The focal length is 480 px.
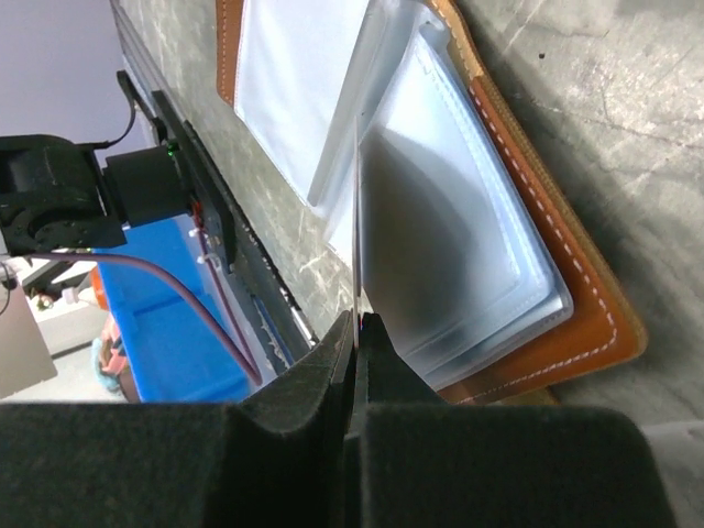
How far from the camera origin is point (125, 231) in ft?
2.191

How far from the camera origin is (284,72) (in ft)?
0.493

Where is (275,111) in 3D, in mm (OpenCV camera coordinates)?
(-26, -52, 165)

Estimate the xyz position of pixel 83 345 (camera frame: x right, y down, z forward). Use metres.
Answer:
(-1.675, 0.512, 3.062)

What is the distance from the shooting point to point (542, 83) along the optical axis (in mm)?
87

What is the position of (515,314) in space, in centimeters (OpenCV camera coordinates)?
(3.4, 1.0, 9.6)

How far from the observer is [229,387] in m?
0.569

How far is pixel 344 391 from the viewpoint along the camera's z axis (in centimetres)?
8.6

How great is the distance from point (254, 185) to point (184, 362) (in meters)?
0.357

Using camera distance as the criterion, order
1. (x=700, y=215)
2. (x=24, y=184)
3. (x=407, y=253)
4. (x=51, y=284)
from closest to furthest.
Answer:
(x=700, y=215), (x=407, y=253), (x=24, y=184), (x=51, y=284)

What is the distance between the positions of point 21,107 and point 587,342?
0.715 m

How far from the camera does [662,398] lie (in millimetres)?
85

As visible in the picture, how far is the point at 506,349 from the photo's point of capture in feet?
0.344

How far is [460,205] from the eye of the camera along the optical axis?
0.109m

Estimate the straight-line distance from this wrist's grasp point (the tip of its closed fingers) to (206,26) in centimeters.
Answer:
21.2

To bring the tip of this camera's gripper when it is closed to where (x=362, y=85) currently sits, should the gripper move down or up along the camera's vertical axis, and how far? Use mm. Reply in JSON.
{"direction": "up", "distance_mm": 64}

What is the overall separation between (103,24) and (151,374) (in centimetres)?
42.5

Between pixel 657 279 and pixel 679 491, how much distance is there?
0.044 metres

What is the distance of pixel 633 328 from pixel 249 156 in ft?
0.793

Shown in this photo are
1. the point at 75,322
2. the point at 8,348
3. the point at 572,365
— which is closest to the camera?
the point at 572,365

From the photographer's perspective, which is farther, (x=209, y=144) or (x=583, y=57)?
(x=209, y=144)

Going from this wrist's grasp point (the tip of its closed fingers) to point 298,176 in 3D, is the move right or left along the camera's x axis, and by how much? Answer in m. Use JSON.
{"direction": "left", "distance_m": 0.022}

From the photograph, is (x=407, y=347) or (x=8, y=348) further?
(x=8, y=348)

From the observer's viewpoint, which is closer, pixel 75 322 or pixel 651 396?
pixel 651 396

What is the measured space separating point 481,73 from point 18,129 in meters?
0.698

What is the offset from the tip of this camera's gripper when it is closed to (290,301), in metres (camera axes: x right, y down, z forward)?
(-0.041, 0.006, 0.152)

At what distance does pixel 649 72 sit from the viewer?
69 millimetres
